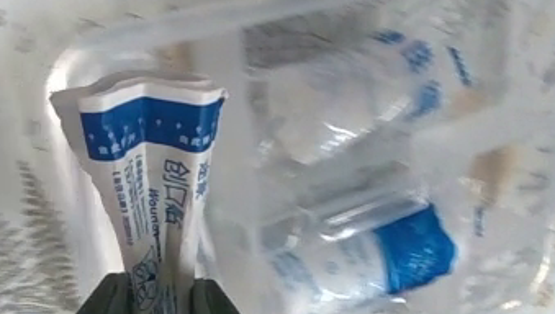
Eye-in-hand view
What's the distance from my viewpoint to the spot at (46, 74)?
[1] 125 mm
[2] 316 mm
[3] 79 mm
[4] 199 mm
4
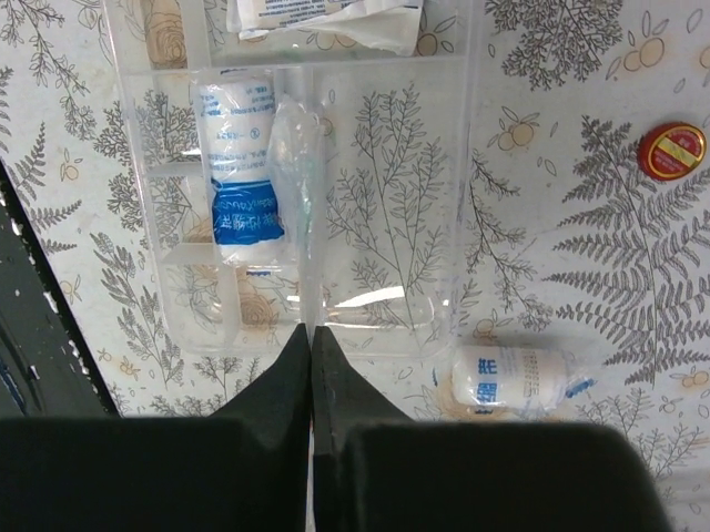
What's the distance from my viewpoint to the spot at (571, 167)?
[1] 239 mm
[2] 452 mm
1
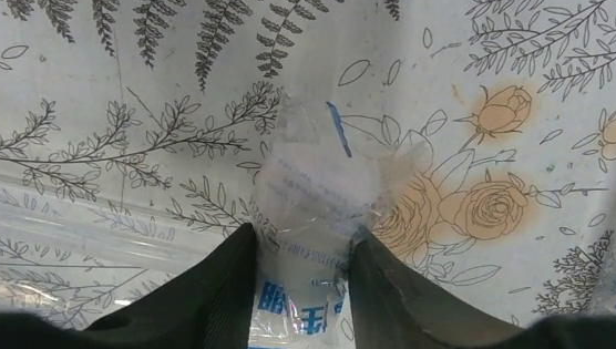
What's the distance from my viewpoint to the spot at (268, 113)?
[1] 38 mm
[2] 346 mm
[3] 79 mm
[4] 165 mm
4
